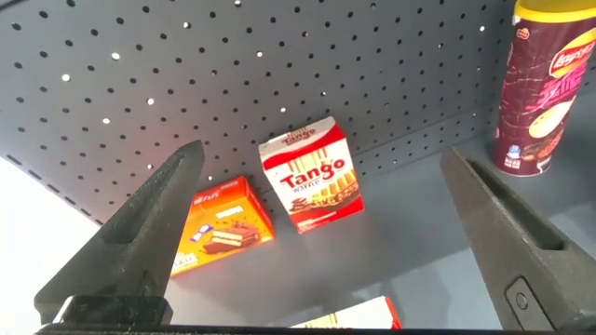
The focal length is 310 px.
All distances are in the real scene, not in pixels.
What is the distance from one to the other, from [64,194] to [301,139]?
0.254m

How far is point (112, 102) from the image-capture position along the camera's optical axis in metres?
0.276

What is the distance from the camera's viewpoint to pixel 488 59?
0.366 m

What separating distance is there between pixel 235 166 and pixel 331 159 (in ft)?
0.369

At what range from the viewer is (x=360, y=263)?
358mm

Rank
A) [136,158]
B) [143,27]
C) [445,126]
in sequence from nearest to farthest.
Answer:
1. [143,27]
2. [136,158]
3. [445,126]

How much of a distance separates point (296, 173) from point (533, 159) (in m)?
0.277

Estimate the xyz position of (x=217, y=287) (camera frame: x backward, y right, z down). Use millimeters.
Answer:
(-384, -102, 141)

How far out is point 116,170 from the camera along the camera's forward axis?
318 millimetres

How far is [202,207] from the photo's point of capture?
0.341 m

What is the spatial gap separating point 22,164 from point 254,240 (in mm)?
246

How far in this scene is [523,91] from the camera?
1.003ft

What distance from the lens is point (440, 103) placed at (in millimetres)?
387

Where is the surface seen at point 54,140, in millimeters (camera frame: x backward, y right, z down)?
(-284, -228, -31)

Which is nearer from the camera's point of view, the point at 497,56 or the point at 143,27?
the point at 143,27

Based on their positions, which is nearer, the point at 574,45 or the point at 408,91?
the point at 574,45

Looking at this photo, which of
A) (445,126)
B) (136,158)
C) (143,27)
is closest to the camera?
(143,27)

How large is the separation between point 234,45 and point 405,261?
28.7cm

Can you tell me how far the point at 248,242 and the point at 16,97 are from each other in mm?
263

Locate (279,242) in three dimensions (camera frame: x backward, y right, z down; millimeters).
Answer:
(-406, -26, 90)

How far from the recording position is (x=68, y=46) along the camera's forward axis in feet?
0.795

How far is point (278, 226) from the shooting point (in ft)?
1.387
